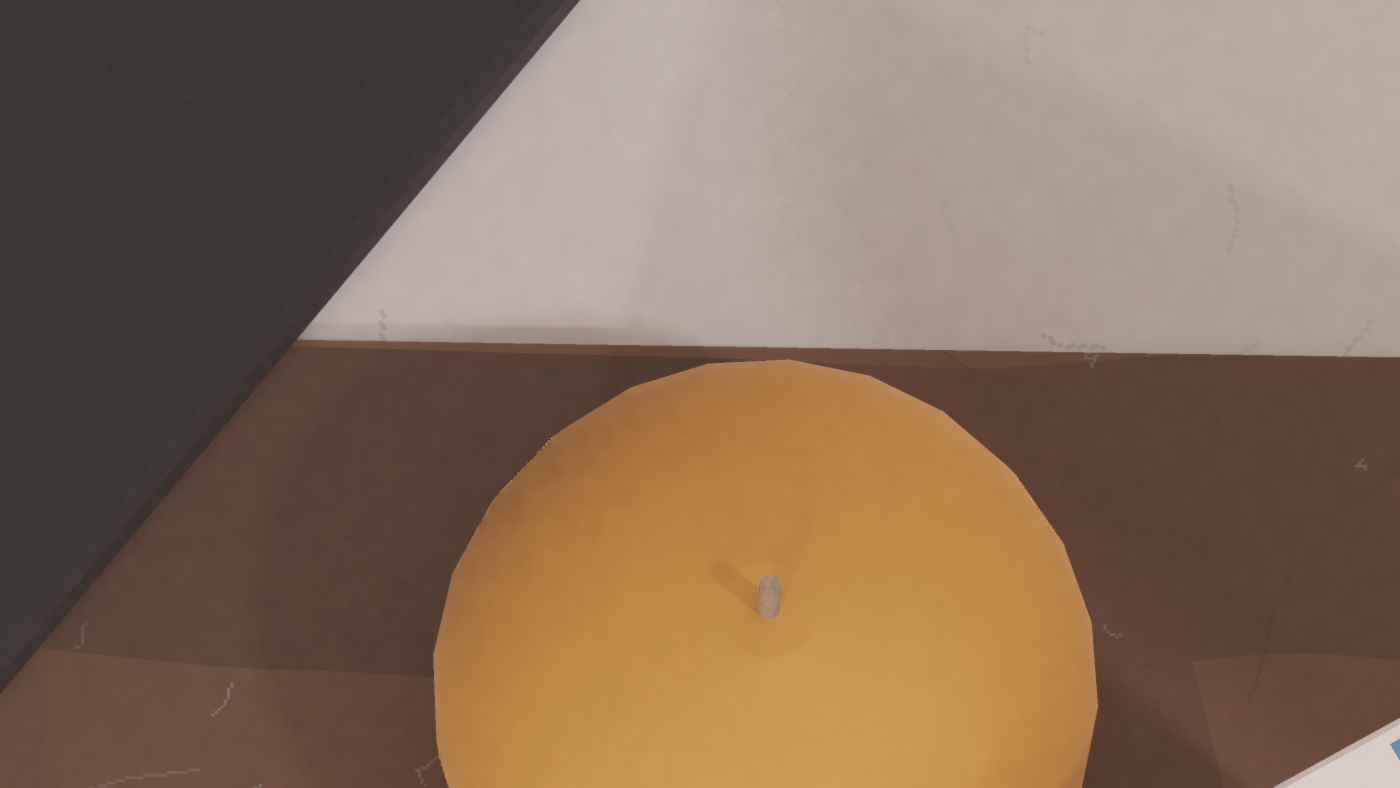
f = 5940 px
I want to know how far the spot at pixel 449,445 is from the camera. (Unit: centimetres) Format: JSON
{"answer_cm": 76.5}
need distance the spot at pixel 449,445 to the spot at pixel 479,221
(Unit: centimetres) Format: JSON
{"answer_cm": 3.1}
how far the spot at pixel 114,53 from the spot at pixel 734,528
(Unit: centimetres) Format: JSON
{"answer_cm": 13.1}
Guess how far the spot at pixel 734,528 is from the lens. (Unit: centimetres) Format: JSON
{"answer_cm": 68.6}
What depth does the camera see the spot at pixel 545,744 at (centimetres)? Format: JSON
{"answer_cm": 68.7}
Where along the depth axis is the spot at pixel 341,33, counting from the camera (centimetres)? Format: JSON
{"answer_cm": 77.1}
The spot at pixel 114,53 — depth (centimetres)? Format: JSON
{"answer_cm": 77.0}
